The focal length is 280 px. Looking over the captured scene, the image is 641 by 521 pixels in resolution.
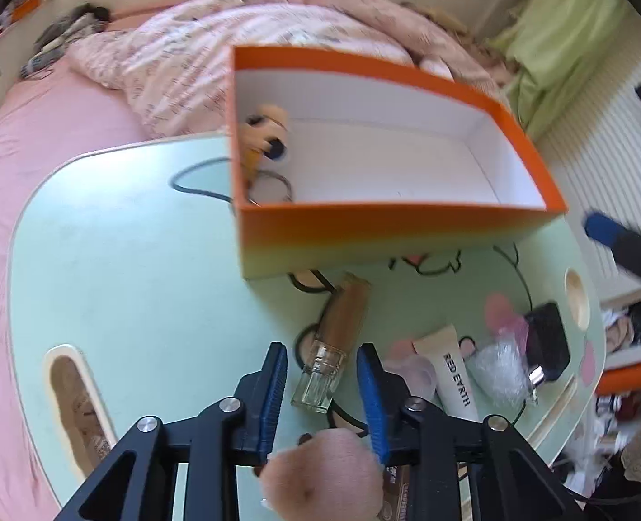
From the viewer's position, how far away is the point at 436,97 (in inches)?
7.80

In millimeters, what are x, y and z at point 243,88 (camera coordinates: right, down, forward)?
(-49, -112, 151)

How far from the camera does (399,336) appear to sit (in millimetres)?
153

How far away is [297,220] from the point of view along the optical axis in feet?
0.314

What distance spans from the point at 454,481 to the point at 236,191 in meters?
0.102

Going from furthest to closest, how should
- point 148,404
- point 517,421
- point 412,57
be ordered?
point 412,57 > point 517,421 > point 148,404

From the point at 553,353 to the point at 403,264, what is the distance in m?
0.146

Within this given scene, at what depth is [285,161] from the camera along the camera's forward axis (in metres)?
0.178

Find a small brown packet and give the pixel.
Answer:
(397, 499)

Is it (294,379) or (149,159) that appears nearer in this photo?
(294,379)

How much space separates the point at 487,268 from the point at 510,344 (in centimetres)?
7.6

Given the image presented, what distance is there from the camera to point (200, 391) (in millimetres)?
116

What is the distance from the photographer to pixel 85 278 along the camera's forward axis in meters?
0.118

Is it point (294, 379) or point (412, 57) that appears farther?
point (412, 57)

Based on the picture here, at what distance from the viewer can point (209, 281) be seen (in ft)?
0.453

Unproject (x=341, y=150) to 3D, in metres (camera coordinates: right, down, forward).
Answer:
(0.016, -0.082, 0.195)

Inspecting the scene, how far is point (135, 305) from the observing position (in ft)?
0.401

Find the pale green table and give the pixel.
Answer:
(139, 287)

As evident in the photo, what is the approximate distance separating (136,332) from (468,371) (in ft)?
0.657
